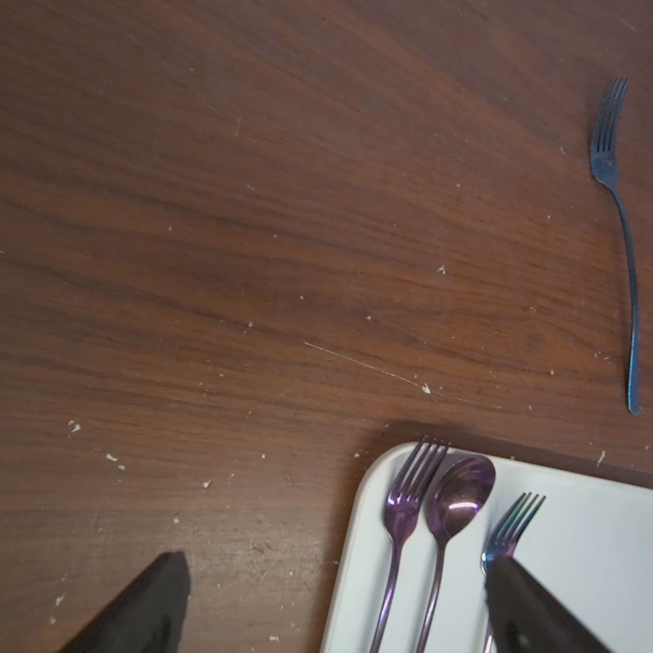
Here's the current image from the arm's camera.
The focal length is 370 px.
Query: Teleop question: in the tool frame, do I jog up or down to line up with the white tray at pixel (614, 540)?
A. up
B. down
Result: B
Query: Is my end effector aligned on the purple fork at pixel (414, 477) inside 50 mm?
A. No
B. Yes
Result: A
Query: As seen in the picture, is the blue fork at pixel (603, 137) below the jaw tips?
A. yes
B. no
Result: B
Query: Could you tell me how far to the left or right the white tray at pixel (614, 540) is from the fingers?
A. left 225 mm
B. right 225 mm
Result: B
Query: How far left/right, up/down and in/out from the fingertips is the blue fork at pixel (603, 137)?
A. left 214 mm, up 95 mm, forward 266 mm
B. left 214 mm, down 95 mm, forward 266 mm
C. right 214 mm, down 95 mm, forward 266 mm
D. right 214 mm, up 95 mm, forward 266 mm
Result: D
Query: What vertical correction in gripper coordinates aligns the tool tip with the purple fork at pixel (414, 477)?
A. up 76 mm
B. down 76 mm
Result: B
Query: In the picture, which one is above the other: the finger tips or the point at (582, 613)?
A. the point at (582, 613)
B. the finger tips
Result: B
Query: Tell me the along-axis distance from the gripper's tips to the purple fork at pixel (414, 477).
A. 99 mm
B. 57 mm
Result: A
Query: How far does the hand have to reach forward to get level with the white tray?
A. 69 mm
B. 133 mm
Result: B
